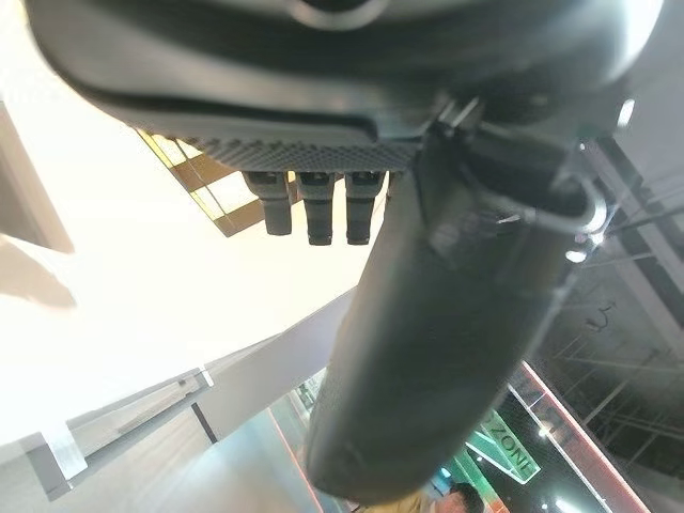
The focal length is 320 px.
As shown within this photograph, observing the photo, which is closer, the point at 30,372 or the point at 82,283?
the point at 30,372

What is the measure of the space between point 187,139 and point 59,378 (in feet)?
0.422

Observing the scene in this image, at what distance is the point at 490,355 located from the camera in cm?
6.2

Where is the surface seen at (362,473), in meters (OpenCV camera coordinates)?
(0.002, 0.051, 0.081)

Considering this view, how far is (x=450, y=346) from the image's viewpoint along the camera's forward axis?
0.062 metres

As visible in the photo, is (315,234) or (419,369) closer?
(419,369)

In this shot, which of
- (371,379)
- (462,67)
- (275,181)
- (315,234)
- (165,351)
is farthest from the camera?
(165,351)

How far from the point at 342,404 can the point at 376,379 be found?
12mm

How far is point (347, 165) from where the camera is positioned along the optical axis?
73 millimetres

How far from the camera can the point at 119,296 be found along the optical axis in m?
0.214

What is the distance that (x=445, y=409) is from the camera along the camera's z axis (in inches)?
2.72

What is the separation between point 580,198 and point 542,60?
0.073 ft

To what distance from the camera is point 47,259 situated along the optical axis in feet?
0.531

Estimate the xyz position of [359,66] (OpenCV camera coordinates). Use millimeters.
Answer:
(0, -28, 45)

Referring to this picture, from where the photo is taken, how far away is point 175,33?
0.137 ft

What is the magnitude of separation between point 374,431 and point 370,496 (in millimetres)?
27

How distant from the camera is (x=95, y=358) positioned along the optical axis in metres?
0.156

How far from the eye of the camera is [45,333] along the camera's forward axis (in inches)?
5.25

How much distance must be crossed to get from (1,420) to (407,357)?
129 mm

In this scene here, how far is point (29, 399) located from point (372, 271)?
0.438 feet

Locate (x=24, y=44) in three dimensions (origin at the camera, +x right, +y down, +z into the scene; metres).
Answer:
(-0.314, -0.213, 0.297)

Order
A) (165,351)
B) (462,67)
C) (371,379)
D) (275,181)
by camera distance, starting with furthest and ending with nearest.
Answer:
(165,351), (275,181), (371,379), (462,67)
